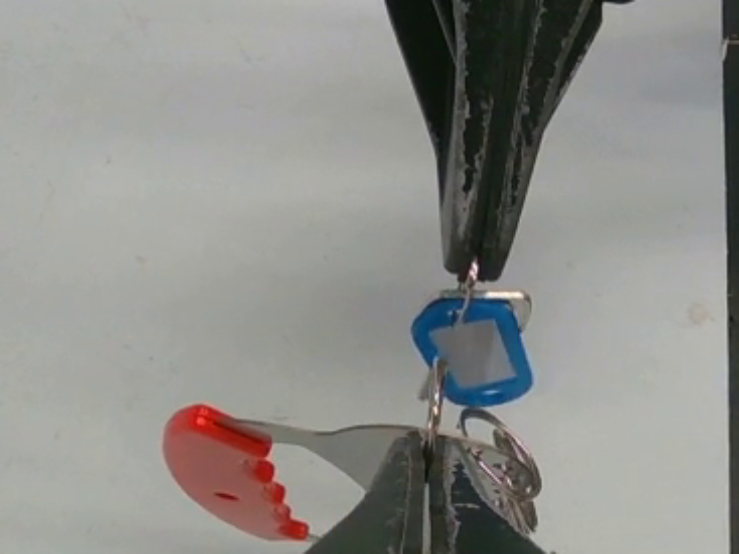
Would you mind estimating how wide the blue-capped key at (480, 347) is? (in cm) Roughly is fine. Just the number.
Answer: 2
